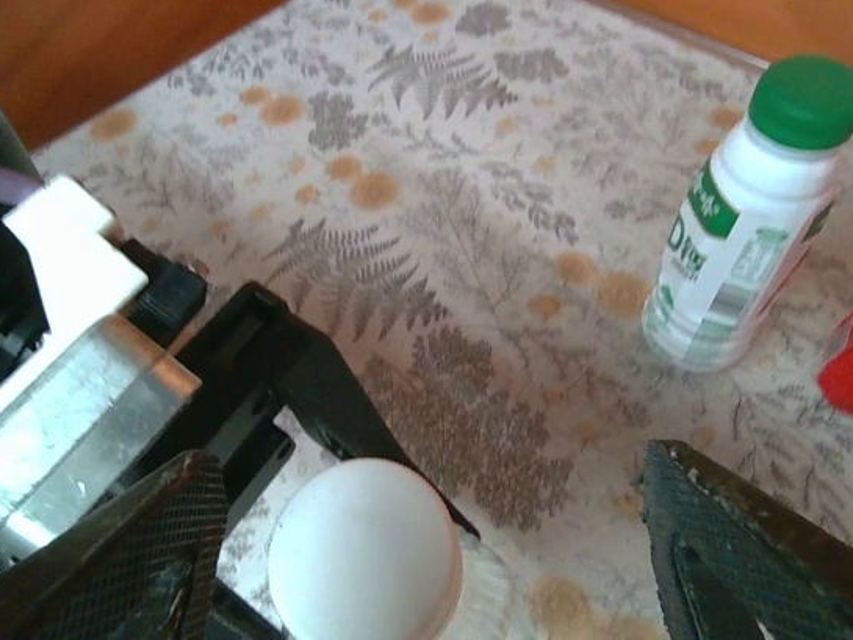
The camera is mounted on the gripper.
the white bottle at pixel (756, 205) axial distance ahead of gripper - 7.0 inches
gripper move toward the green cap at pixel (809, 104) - right 5.8 inches, then up 1.0 inches, then forward 6.5 inches
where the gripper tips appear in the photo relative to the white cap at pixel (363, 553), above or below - above
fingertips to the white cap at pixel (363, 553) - 1.4 inches
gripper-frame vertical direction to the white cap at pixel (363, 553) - down
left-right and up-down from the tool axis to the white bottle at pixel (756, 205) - right 5.7 inches, then down 0.9 inches
